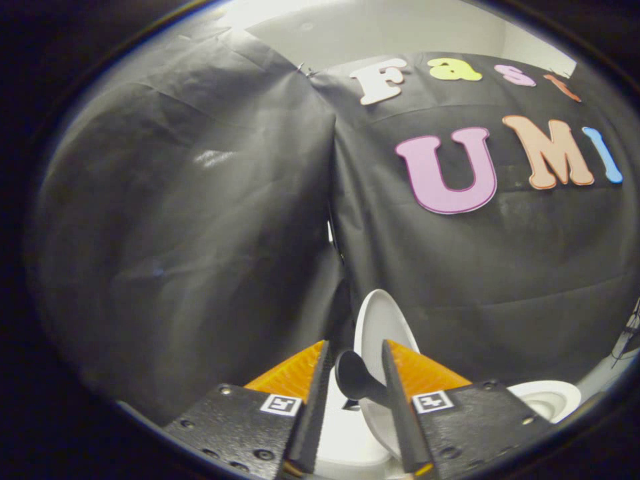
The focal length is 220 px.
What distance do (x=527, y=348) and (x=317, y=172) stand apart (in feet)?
2.903

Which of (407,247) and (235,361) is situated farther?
(407,247)

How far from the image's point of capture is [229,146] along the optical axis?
436 mm

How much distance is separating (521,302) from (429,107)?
2.574 ft

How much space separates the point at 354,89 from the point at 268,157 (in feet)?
2.115

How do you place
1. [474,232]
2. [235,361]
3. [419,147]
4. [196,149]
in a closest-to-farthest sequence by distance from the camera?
[235,361] → [196,149] → [474,232] → [419,147]

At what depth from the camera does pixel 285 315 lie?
0.396 metres

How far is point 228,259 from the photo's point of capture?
0.348 m

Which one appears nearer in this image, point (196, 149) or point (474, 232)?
point (196, 149)

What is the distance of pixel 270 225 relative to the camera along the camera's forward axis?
426 mm

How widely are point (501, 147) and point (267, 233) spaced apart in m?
0.709

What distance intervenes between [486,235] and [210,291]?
0.639m

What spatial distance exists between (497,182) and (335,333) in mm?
639

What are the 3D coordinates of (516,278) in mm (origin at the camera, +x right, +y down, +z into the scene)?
(513, 118, 383)

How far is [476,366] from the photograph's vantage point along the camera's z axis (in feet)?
1.307

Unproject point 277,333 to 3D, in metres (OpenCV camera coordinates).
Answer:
(-0.090, 0.200, 0.369)

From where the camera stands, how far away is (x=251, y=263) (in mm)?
376

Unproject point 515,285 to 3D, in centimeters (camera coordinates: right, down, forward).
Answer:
(51.3, 14.2, 38.1)

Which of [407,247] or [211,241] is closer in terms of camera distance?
[211,241]

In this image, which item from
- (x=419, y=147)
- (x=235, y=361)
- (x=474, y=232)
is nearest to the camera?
(x=235, y=361)

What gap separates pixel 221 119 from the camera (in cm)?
44.6

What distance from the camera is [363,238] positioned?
588 millimetres

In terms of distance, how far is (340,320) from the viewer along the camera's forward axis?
1.613 ft
